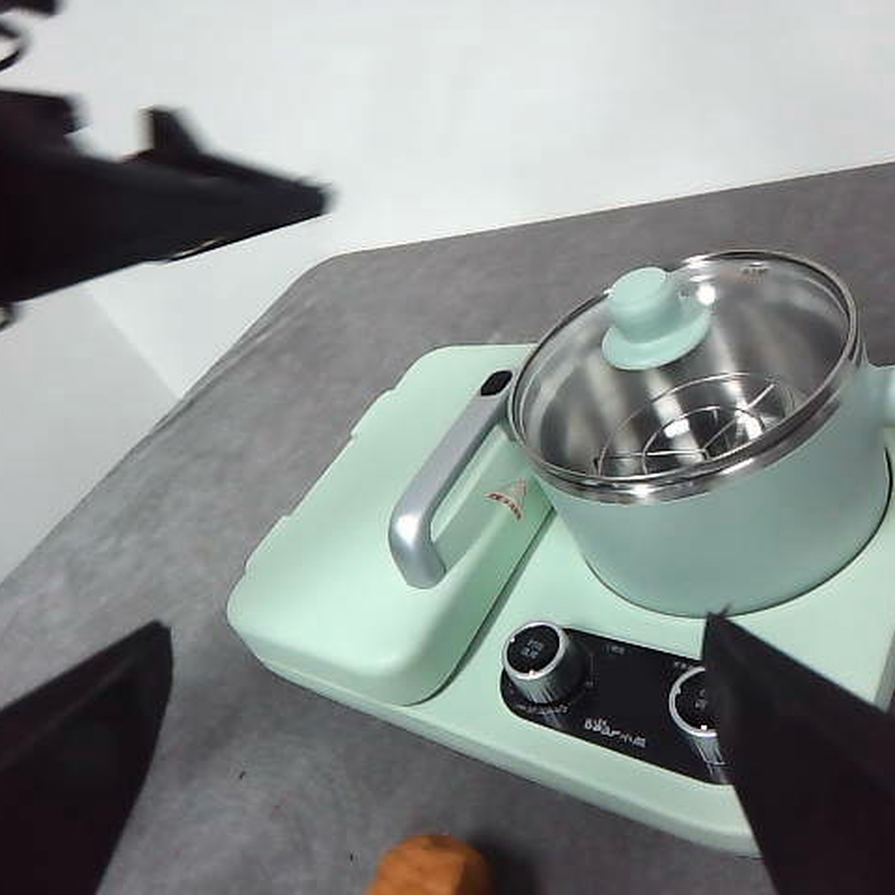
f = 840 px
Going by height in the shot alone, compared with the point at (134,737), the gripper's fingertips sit higher.
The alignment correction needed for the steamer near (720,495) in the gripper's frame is 11 cm right and 7 cm down.
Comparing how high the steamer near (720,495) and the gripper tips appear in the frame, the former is higher.
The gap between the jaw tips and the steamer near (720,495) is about 24 cm.
